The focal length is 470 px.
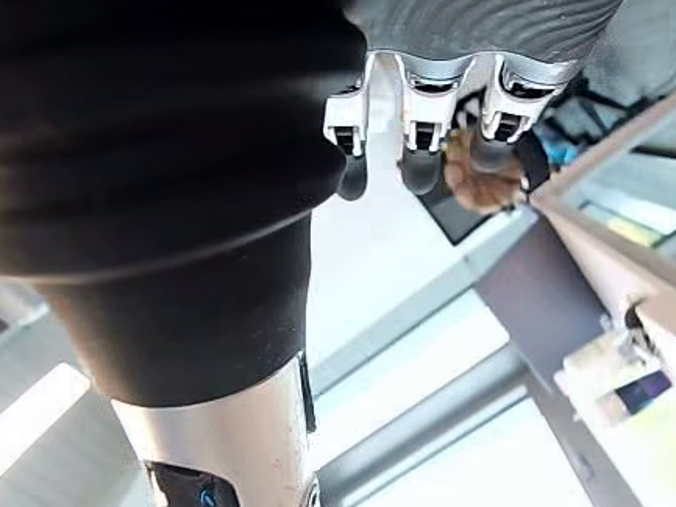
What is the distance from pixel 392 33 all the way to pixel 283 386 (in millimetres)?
60

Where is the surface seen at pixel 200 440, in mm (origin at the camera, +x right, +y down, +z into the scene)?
(-20, 27, 68)

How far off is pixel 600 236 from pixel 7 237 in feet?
2.69

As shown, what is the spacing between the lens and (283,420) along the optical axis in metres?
0.07

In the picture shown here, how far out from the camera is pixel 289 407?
7.2 cm

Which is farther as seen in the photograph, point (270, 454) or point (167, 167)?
point (270, 454)

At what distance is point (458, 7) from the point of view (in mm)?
76

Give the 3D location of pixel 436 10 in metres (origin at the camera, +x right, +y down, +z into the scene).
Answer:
(0.015, -0.038, 0.076)

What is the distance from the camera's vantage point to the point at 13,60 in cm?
5.0

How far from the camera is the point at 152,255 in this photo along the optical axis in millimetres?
50

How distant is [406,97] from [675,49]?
153.8 cm

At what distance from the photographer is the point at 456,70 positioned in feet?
0.40

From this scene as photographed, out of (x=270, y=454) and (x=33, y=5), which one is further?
(x=270, y=454)

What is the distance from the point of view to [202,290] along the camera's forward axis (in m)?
0.06

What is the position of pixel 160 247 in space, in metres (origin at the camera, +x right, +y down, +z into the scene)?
(-0.018, -0.001, 0.050)

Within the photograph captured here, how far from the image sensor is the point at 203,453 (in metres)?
0.07

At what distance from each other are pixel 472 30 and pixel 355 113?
5.9 centimetres

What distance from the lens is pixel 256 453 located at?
0.07 m

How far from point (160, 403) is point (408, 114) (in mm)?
107

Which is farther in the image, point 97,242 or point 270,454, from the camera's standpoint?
point 270,454

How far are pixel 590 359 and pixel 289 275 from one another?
905mm
